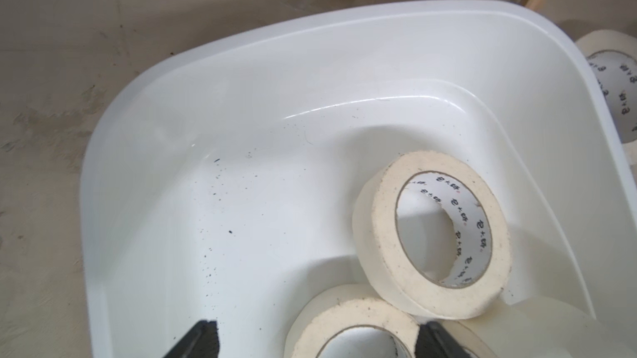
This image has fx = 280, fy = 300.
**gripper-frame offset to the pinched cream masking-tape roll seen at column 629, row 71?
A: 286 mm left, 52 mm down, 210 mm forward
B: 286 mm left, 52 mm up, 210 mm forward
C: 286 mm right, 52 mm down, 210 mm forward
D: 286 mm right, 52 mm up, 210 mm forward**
D

